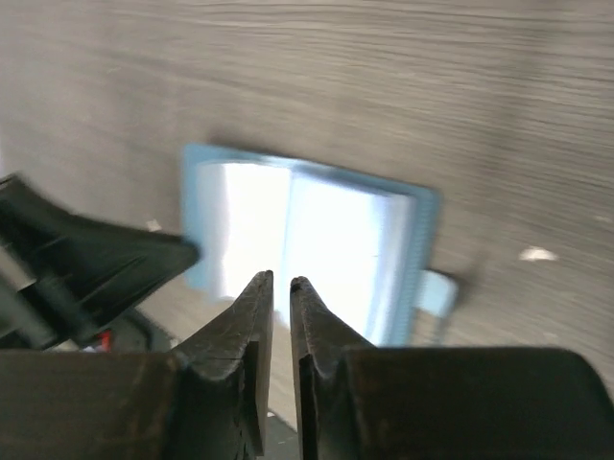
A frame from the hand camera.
**What depth would a depth sensor at the camera report for the surface at (x=385, y=209)?**
8 in

**Depth of the surface at (x=126, y=97) from the viewer?**
13 in

**Work out which of the surface at (x=205, y=399) and the surface at (x=83, y=41) is closer to the camera.**
The surface at (x=205, y=399)

**Depth estimate for the surface at (x=158, y=69), please.**
11 in

**which one is more distant the surface at (x=451, y=178) or the surface at (x=19, y=34)**
The surface at (x=19, y=34)

